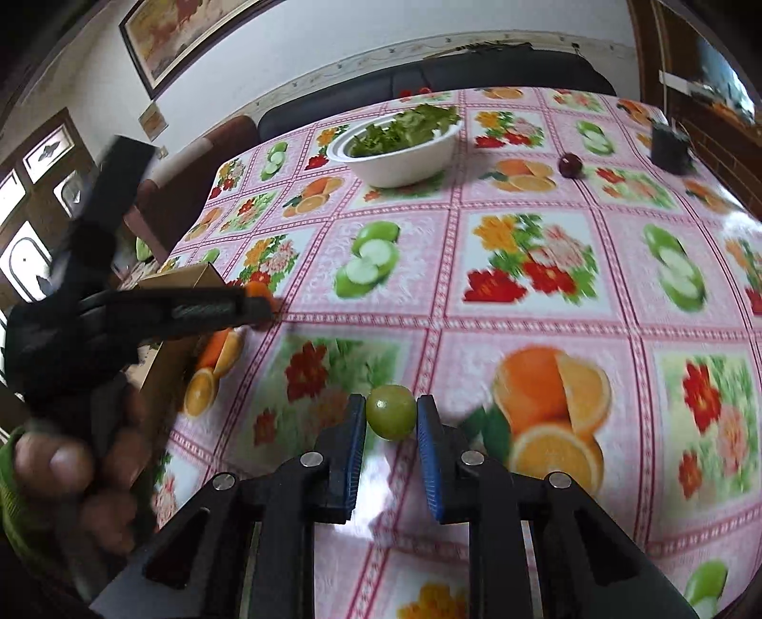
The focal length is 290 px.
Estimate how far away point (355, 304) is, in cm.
20.1
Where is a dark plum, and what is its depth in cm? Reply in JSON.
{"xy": [570, 164], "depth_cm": 21.2}
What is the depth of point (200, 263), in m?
0.251
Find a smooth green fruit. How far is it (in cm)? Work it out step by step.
Pixel: (391, 412)
Endpoints: (391, 384), (391, 441)
Size in the image = 441 − 384 = 57 px
True size ≈ 2.4 cm
Depth = focal length × true size / size in the image = 290 × 2.4 / 57 = 12.2 cm
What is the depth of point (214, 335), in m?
0.233
